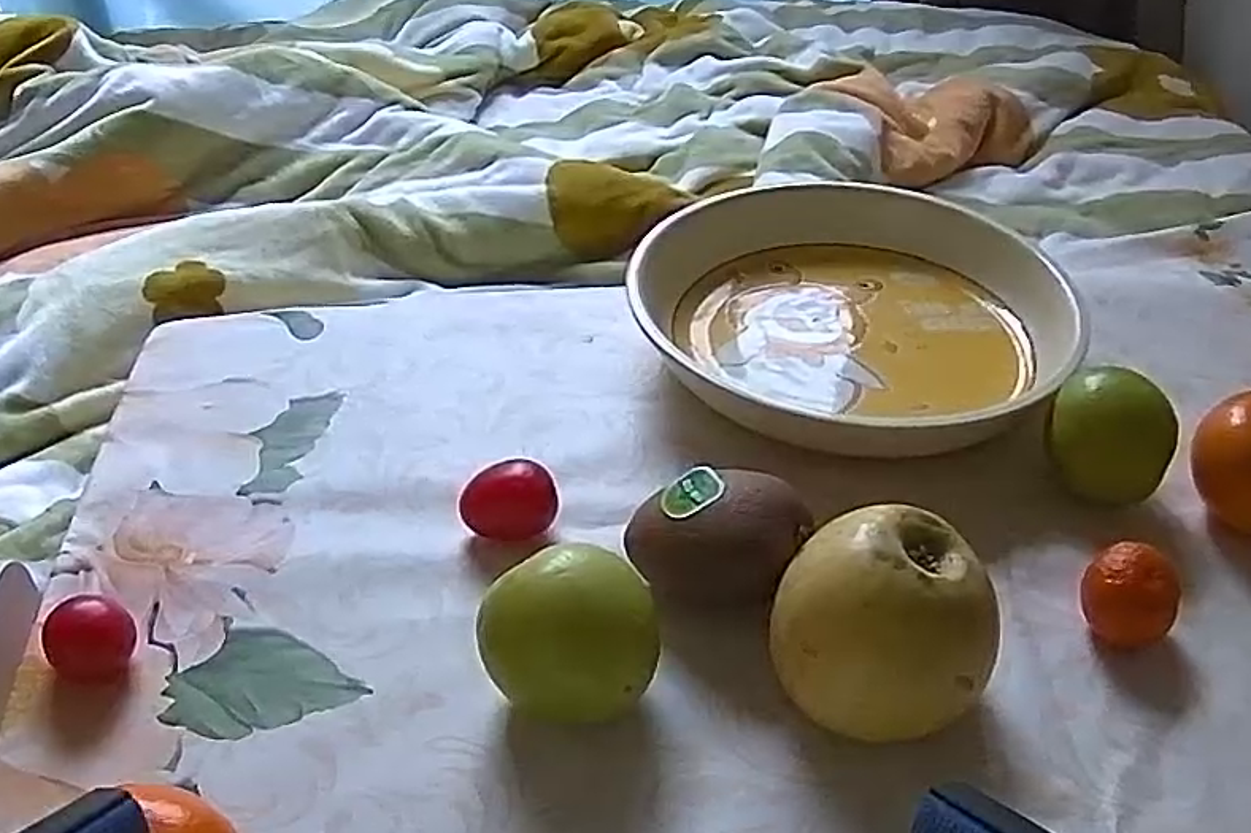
Question: Is the green fruit seen at (x=567, y=627) less broad than 7.5 cm? Return a boolean.
Answer: true

Question: quick one: does the green fruit seen at (x=567, y=627) move right or left to get to the green apple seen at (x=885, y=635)?
Answer: right

Question: When the bowl seen at (x=699, y=240) is moved to the kiwi, is the motion up or down in the image?
Answer: down

Question: The bowl seen at (x=699, y=240) is the target. Does the green fruit seen at (x=567, y=627) need to go farther from the camera or closer to it to reach it? Answer with one word.
Answer: farther

Question: Looking at the frame, which way is the bowl seen at (x=699, y=240) from the green fruit seen at (x=567, y=627), up or down?
Answer: up

Question: Which vertical direction in the frame gets the bowl seen at (x=699, y=240) over to the green apple?
Answer: down

